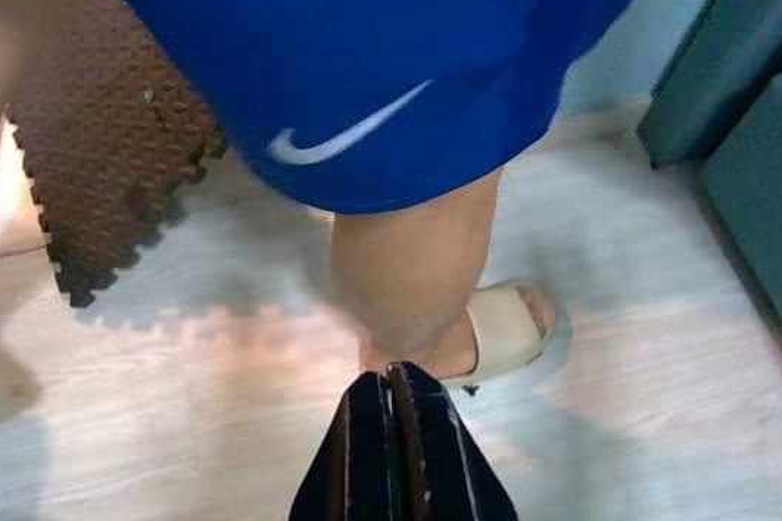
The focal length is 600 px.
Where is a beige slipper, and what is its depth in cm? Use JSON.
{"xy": [508, 336], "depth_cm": 68.2}
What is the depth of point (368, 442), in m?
0.083
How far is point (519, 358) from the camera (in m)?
0.686
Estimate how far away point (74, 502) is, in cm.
69.3
